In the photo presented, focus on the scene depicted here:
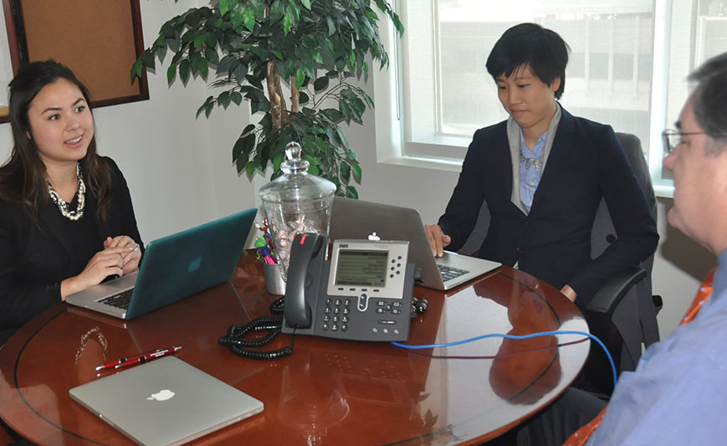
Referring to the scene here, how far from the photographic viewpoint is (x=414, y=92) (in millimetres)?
3721

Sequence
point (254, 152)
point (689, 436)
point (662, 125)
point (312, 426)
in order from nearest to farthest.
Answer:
point (689, 436) → point (312, 426) → point (662, 125) → point (254, 152)

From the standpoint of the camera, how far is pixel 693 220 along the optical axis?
114 centimetres

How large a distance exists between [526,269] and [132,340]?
1.29 metres

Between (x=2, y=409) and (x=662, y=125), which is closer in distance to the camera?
(x=2, y=409)

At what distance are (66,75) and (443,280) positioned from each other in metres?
1.41

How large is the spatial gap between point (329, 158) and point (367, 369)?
1710mm

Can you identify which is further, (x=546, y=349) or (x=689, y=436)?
(x=546, y=349)

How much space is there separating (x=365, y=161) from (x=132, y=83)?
1.18 meters

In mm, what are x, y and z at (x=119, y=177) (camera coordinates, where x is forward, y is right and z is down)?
(2620, -844, -156)

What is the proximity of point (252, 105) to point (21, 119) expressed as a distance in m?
1.07

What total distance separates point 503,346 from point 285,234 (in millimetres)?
636

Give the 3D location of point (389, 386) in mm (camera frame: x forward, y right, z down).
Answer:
(1477, 51, 318)

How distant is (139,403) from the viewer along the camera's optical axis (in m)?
1.41

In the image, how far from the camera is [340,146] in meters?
3.21

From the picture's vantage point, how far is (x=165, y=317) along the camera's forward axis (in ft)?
6.20

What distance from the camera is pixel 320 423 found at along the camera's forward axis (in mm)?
1355

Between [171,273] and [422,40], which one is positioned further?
[422,40]

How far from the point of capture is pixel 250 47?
9.62 feet

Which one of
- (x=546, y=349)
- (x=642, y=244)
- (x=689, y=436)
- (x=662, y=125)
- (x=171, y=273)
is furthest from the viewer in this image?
(x=662, y=125)

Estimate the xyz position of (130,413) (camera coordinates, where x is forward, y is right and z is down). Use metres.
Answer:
(1.38, -0.42, 0.34)

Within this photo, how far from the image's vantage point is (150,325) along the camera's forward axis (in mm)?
1847

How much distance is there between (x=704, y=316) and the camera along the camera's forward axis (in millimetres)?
1018
